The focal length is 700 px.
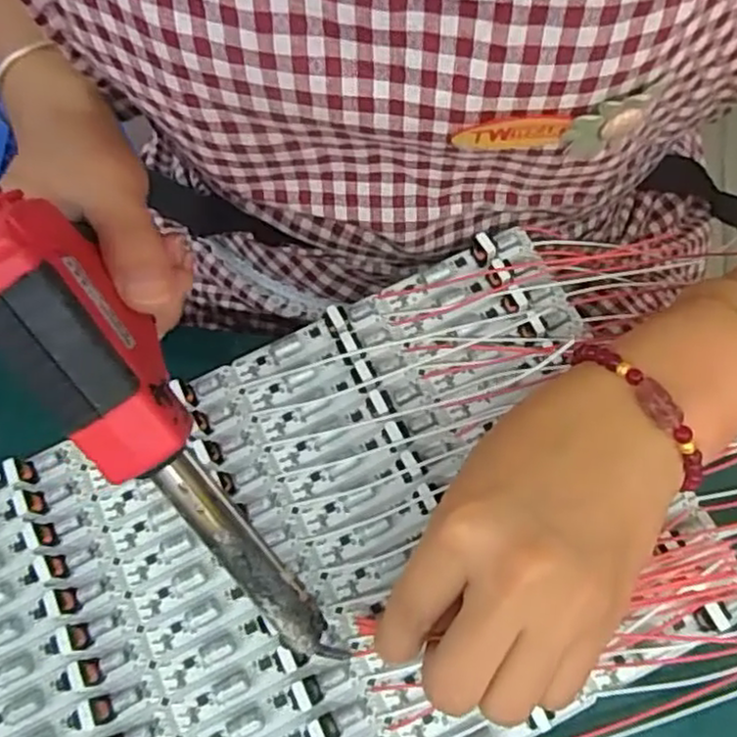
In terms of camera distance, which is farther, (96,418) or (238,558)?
(238,558)

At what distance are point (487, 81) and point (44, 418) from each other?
9.33 inches

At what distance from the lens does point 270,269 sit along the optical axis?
0.416 m

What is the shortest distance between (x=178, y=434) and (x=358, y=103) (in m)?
0.123

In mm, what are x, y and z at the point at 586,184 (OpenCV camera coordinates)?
(94, -79, 294)

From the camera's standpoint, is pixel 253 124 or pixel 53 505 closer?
pixel 253 124

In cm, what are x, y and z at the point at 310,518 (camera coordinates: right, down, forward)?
(-2.4, 6.3, 29.5)

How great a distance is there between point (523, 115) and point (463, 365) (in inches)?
4.51

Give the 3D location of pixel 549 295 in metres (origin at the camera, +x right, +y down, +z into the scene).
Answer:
(0.083, -0.033, 0.313)

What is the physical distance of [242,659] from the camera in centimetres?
27.6

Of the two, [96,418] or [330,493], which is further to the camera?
[330,493]

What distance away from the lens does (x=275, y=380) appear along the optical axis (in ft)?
1.043

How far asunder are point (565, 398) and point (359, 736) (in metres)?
0.151

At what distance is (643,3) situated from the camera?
0.643 ft

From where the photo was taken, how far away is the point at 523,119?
232 mm

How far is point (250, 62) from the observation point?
0.226m

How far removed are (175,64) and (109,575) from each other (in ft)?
0.656

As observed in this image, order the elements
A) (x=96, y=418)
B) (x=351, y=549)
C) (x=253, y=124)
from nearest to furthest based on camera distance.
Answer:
(x=96, y=418), (x=253, y=124), (x=351, y=549)

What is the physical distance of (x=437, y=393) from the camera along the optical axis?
306mm

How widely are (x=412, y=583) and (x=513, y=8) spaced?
0.585 ft

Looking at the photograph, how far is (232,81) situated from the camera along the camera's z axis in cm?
23.4

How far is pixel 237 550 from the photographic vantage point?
0.763 feet

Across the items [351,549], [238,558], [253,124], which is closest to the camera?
[238,558]
